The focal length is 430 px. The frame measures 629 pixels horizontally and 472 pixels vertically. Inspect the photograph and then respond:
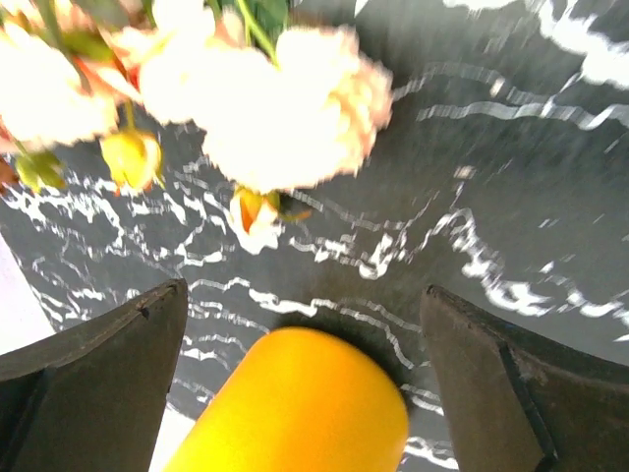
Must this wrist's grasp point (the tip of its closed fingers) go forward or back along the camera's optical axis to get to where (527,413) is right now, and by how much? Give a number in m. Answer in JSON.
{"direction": "back", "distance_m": 0.070}

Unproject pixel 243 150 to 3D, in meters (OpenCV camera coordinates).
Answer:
(-0.026, -0.031, 0.157)

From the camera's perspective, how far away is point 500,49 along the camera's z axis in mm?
155

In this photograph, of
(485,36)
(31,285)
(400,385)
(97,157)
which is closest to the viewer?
(485,36)

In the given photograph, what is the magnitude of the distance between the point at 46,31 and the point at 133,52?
30 millimetres

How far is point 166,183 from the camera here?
0.915 feet

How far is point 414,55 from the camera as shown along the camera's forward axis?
17.0 centimetres

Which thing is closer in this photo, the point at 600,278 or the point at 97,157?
the point at 600,278

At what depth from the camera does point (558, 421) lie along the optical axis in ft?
0.229

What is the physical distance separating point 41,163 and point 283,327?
0.637 feet

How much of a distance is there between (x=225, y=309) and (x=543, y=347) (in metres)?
0.261

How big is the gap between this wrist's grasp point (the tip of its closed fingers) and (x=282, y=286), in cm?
13.0

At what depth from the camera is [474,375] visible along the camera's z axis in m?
0.104

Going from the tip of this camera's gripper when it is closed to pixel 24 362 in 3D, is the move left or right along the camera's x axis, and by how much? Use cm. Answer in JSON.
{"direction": "left", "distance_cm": 4.9}

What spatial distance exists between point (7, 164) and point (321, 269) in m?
0.195

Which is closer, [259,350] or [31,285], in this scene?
[259,350]

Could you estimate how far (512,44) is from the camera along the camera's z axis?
0.153 meters

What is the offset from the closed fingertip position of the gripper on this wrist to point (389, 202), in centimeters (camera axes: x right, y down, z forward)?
(4.1, -3.6, 6.0)

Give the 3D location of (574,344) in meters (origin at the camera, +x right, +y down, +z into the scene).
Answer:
(0.124, 0.052, 0.201)

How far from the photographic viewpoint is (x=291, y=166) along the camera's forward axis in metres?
0.155

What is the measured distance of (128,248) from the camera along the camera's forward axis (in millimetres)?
343

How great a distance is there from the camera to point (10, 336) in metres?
0.481

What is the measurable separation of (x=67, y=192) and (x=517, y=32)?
33.7 cm

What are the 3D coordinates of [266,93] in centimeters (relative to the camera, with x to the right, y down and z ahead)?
(-1.6, -4.7, 14.2)

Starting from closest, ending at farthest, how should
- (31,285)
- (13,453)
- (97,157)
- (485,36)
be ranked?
1. (13,453)
2. (485,36)
3. (97,157)
4. (31,285)

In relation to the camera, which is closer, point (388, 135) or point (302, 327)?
point (388, 135)

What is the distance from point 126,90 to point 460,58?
13.5 centimetres
